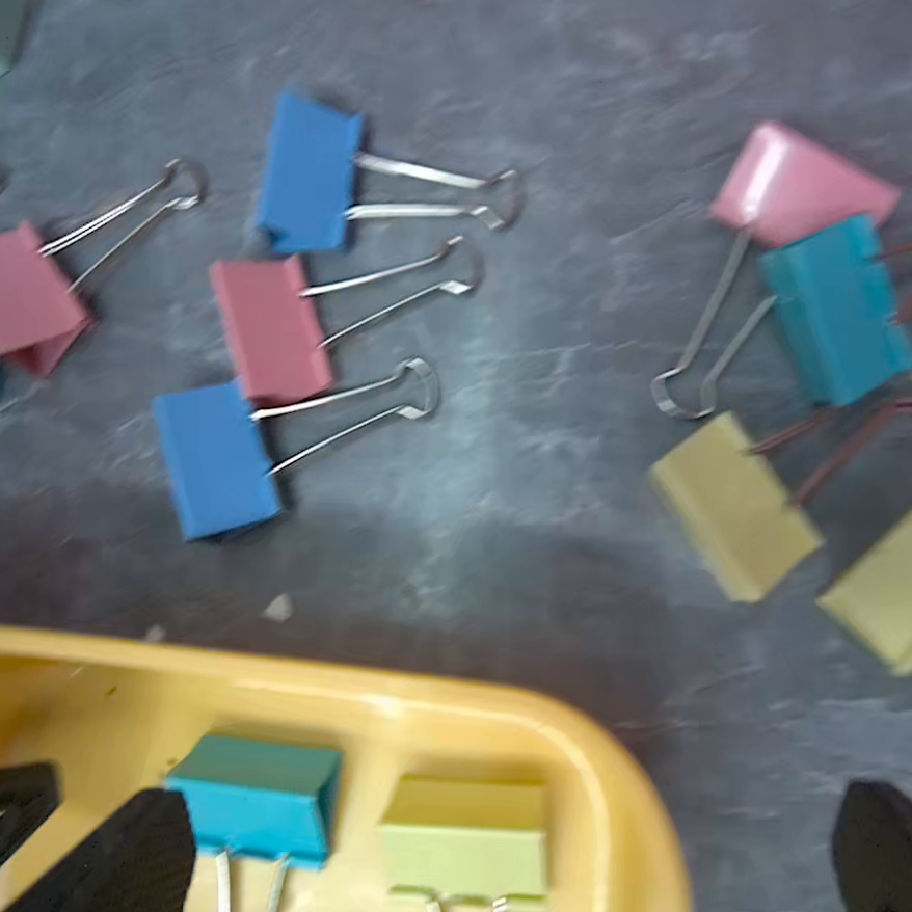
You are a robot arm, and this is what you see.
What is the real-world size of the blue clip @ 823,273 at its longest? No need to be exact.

5cm

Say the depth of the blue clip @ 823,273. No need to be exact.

23cm

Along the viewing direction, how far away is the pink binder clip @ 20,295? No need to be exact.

27cm

